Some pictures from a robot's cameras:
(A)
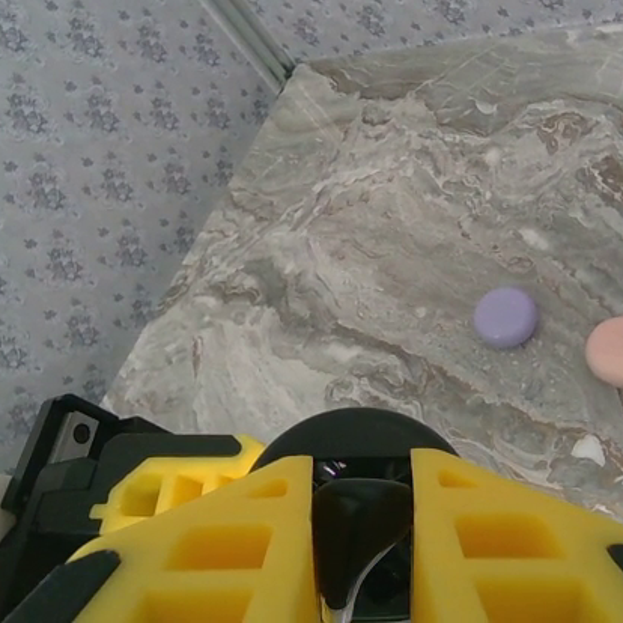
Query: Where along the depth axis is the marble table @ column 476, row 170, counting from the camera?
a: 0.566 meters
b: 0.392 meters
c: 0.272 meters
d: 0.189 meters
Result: a
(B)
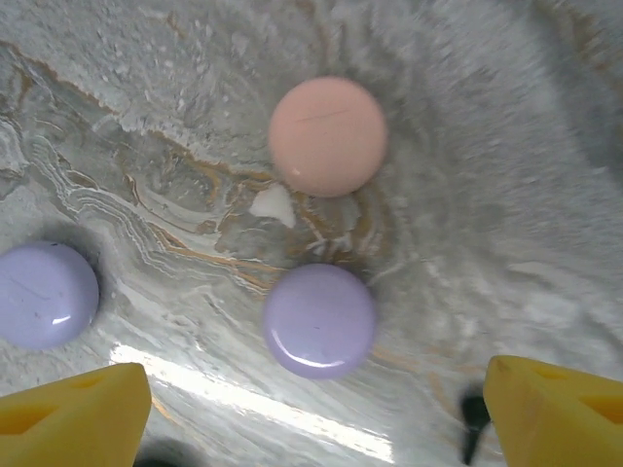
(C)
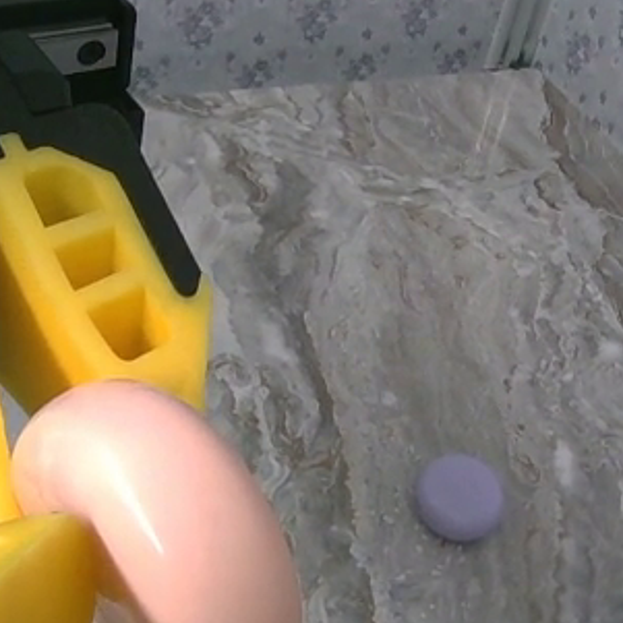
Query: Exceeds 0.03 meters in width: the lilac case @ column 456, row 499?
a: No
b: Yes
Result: b
